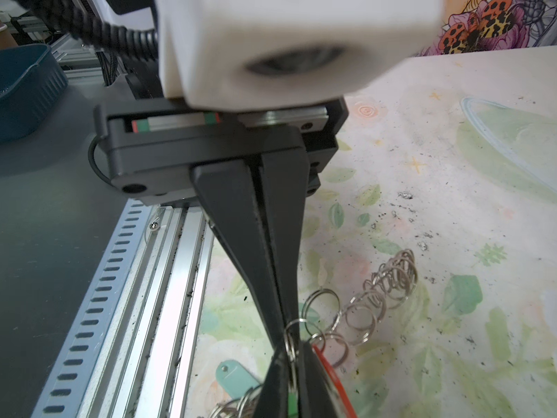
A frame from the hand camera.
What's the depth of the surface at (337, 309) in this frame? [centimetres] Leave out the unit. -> 22.3
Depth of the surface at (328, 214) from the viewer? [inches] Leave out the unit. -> 11.4
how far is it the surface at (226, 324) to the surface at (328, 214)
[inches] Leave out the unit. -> 6.4
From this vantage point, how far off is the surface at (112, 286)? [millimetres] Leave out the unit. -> 267
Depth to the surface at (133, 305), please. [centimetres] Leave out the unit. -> 25.1
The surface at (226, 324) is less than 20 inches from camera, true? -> yes
